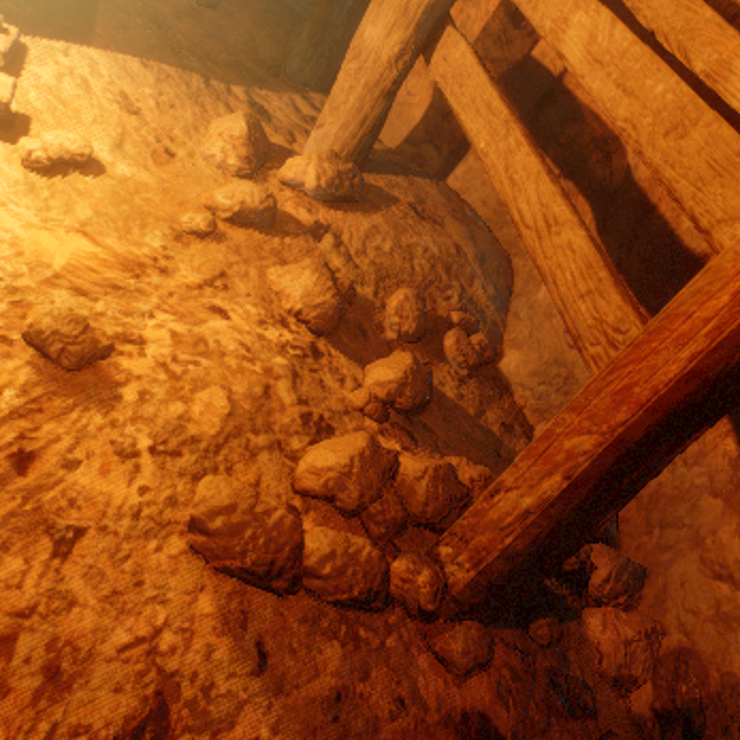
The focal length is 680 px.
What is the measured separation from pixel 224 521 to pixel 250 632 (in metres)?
0.29

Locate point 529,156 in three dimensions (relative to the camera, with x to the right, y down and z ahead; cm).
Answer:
(62, -83, 252)

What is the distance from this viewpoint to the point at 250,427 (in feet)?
7.29

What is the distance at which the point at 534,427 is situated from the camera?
10.6 feet

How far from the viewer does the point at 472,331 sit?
3408 mm

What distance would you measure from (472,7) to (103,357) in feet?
10.5

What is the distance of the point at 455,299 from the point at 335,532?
6.01 feet

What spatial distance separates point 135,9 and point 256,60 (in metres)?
0.87

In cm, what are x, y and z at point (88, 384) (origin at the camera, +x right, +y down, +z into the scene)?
(-81, 3, 211)

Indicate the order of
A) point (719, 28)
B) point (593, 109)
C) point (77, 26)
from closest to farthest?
1. point (719, 28)
2. point (593, 109)
3. point (77, 26)

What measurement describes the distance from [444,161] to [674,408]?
2.97 metres

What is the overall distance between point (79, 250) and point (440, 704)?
1944 mm

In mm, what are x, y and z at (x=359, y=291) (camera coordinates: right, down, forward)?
(-38, -392, 3301)

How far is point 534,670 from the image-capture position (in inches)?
88.5

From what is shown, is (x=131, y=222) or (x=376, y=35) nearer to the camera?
(x=131, y=222)

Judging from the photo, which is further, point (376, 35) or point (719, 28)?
point (376, 35)

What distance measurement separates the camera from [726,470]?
236cm

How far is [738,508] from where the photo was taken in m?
2.23

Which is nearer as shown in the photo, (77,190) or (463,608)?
(463,608)

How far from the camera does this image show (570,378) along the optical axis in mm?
3108

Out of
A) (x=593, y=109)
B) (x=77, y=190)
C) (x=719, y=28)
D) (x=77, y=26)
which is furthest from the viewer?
(x=77, y=26)

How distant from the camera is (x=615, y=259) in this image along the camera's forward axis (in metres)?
2.89

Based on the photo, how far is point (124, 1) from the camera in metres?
3.91
